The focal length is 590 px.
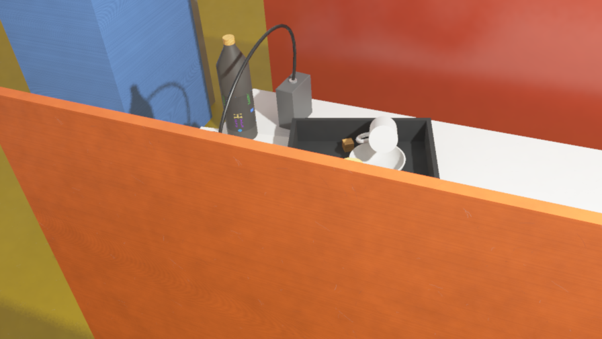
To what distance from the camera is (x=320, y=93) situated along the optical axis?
79.29 inches

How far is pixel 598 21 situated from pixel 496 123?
417mm

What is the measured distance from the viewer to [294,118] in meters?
1.635

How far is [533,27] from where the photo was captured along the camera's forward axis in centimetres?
159.5

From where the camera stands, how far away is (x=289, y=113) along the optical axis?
167.8cm

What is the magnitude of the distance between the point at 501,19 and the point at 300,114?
614 mm

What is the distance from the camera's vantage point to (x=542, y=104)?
1723mm

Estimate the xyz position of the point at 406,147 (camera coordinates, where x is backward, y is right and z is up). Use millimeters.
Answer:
(-1622, 292, 60)

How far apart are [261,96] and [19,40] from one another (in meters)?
1.054

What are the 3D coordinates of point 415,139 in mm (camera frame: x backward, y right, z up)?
(-1636, 319, 83)

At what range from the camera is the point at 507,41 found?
1.646 metres

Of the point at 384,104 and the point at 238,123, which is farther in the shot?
the point at 384,104

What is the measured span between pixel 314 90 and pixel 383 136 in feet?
2.001

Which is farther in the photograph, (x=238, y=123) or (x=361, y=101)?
(x=361, y=101)

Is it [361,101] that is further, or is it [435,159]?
[361,101]

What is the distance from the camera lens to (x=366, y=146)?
1.578 metres

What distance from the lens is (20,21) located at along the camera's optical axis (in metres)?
2.181

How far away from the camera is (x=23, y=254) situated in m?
2.278

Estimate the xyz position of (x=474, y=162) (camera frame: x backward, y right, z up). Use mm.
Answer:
(-1563, 460, 19)

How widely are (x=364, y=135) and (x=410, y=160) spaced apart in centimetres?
14.4

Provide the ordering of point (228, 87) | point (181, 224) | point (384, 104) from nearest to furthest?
point (181, 224)
point (228, 87)
point (384, 104)

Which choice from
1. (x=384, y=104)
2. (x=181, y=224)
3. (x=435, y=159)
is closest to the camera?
(x=181, y=224)

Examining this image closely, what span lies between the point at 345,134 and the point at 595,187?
65.2cm
